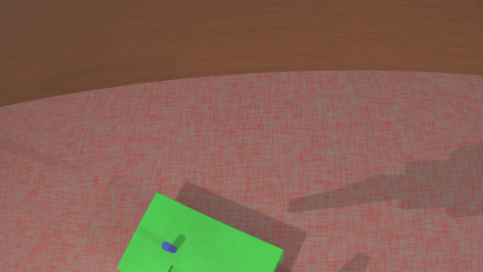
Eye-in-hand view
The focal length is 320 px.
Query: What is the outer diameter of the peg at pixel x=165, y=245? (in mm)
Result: approximately 7 millimetres
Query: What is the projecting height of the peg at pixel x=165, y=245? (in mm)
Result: approximately 16 millimetres
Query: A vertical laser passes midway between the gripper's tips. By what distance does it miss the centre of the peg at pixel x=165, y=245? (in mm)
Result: approximately 71 millimetres
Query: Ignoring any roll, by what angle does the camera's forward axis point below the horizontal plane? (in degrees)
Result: approximately 60°
